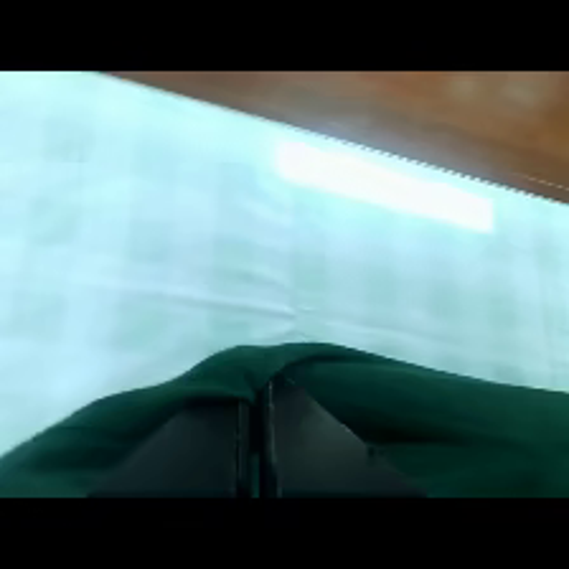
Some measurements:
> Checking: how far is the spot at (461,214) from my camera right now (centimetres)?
68
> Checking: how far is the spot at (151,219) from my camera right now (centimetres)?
54
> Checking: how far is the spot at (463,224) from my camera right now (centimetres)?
68
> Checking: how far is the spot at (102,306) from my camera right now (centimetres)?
49
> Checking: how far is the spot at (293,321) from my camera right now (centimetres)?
56
